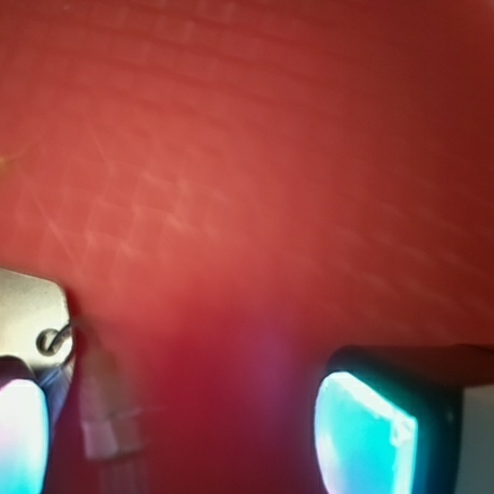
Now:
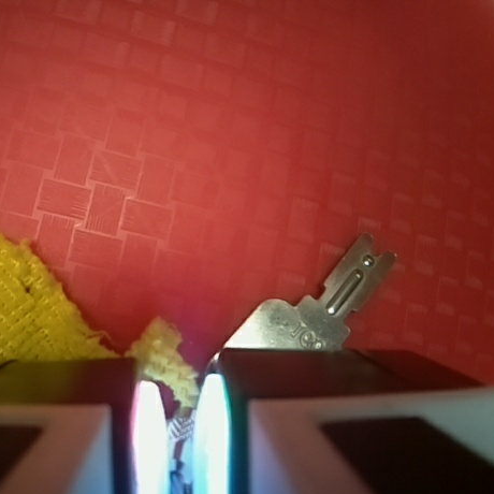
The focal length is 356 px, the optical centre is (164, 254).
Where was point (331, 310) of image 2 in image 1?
moved
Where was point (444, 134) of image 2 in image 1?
[364, 135]
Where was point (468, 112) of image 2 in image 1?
[401, 110]
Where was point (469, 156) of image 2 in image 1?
[397, 157]
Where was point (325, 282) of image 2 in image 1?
moved
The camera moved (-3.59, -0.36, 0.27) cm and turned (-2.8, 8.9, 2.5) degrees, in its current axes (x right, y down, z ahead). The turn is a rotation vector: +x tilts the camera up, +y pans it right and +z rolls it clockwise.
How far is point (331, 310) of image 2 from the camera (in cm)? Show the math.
Match in image 1: it moved, so can't triangulate
Depth by eye ≈ 7.3 cm
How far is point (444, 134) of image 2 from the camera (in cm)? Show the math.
Match in image 1: (364, 135)
Lens distortion: too large to triangulate
Depth by eye ≈ 8.0 cm
